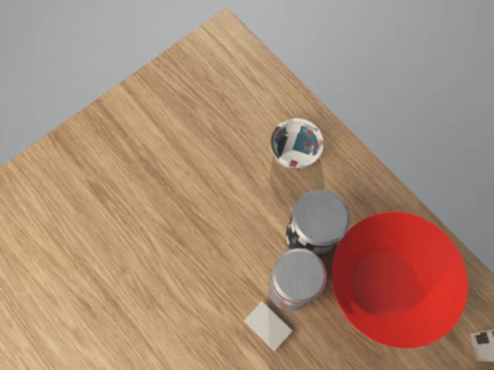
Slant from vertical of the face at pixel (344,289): 31 deg
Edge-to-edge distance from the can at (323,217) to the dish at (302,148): 6cm
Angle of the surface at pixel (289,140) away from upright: 90 deg
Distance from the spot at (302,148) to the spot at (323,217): 17cm
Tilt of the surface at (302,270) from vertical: 90 deg
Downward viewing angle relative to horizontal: 72 deg
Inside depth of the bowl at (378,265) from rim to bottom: 7cm
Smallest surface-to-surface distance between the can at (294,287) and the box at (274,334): 1cm
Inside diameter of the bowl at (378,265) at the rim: 18cm
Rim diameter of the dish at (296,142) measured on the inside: 7cm
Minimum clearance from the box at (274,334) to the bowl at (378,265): 8cm
